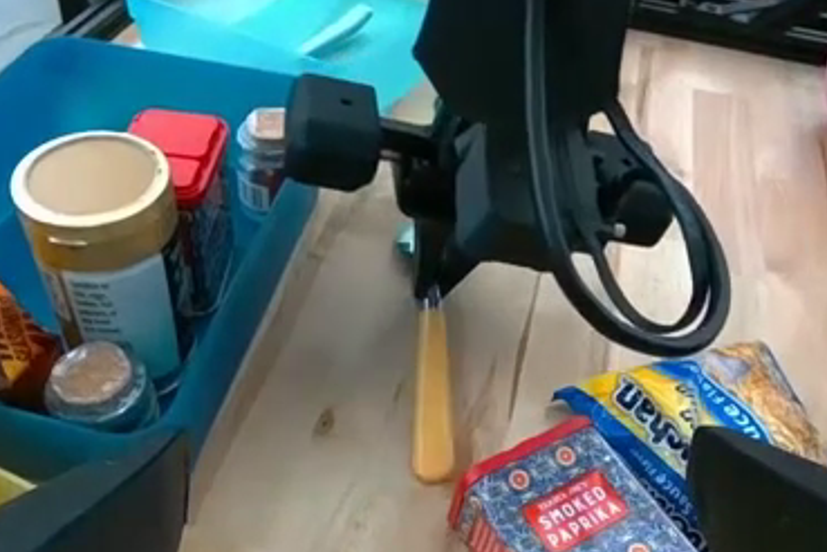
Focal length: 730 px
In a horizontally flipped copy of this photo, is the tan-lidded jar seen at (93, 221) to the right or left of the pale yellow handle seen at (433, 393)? right
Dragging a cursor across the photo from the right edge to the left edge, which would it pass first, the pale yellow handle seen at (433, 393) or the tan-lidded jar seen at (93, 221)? the pale yellow handle
